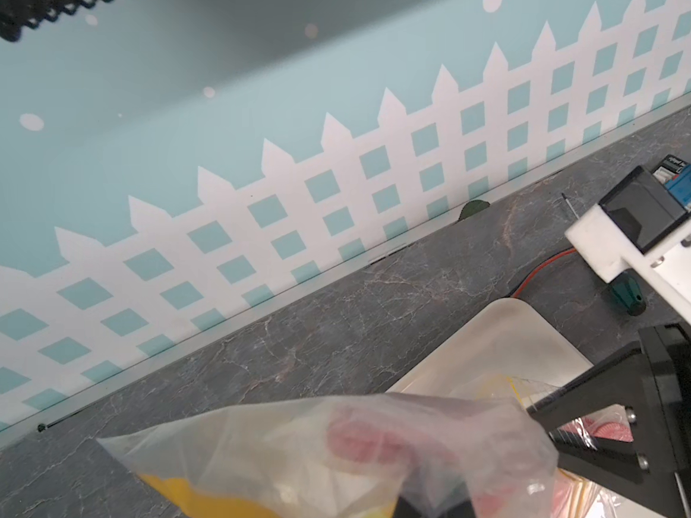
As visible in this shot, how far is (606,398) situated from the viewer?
16.8 centimetres

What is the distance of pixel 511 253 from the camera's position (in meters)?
0.415

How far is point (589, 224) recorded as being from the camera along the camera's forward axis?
16.7 cm

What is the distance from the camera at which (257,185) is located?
0.414 meters

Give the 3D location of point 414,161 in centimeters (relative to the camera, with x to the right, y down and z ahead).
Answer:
(8.2, -10.4, 44.8)

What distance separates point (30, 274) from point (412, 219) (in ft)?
1.204

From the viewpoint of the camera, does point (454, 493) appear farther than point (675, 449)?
No

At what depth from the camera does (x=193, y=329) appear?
0.508 m

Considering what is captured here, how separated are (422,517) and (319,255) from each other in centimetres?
42.7

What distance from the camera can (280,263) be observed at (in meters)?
0.485

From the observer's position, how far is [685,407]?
0.143 metres

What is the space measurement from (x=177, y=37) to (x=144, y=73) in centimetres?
3.6

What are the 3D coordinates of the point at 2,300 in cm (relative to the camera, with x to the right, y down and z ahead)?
(-28.6, 3.4, 41.7)

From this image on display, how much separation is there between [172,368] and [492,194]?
0.418 m

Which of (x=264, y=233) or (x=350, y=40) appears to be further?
(x=264, y=233)

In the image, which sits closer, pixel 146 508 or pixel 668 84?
pixel 146 508

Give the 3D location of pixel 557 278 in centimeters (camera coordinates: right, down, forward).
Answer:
(22.2, 1.9, 38.1)

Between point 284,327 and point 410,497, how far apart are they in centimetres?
38.6

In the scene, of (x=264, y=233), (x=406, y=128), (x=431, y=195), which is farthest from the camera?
(x=431, y=195)

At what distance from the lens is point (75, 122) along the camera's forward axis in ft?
1.119

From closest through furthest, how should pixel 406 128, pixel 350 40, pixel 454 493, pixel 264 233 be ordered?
pixel 454 493 < pixel 350 40 < pixel 406 128 < pixel 264 233

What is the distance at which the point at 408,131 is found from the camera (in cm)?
42.0

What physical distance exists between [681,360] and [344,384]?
292 millimetres
